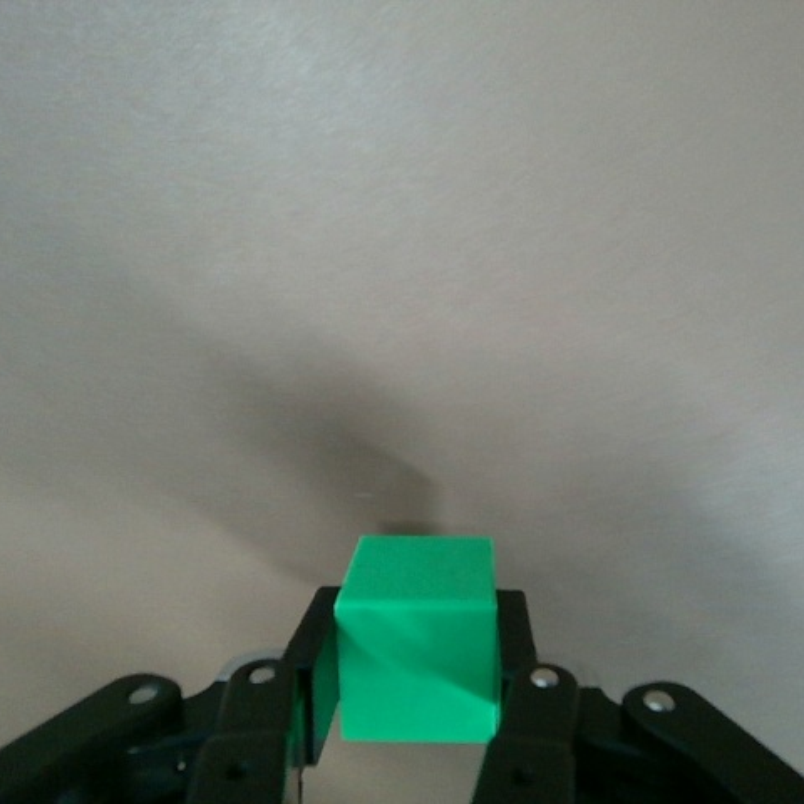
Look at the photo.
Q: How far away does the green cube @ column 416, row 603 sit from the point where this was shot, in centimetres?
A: 13.0 centimetres
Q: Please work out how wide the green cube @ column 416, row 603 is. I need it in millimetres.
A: 32 millimetres
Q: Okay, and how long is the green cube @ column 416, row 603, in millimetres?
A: 46 millimetres
